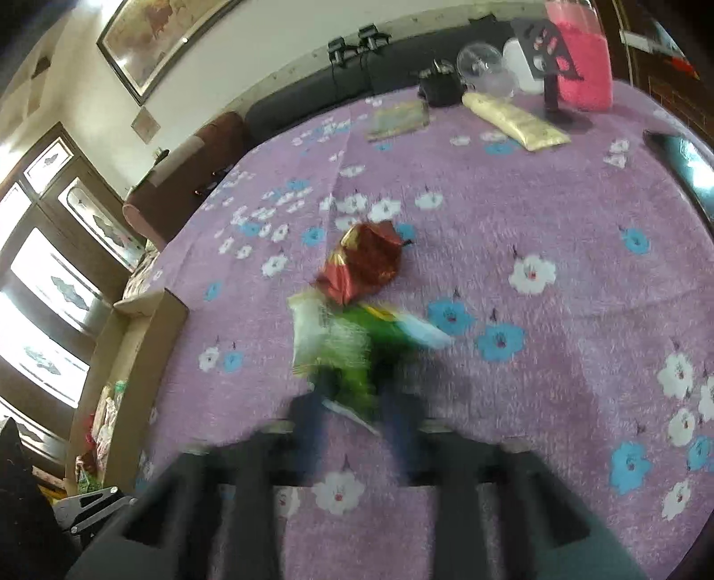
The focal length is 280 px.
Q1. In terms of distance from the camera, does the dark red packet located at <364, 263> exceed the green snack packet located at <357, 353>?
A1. Yep.

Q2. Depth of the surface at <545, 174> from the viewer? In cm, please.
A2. Its depth is about 15.2 cm.

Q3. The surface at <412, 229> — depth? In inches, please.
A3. About 6.9 in from the camera.

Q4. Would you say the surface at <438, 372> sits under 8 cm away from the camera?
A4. Nope.

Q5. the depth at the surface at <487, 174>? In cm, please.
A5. Its depth is about 17.7 cm.

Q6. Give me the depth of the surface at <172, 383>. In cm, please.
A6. Approximately 19.9 cm.

